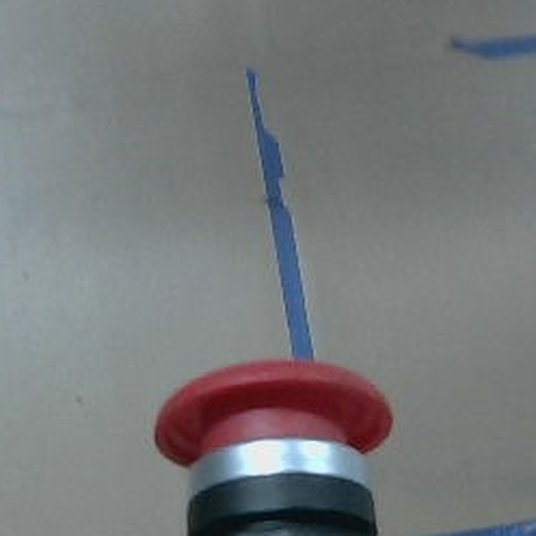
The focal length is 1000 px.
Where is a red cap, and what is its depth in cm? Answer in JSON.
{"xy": [262, 398], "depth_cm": 15.2}
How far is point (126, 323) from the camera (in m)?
0.480
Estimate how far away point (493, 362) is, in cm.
48.3
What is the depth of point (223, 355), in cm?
47.9
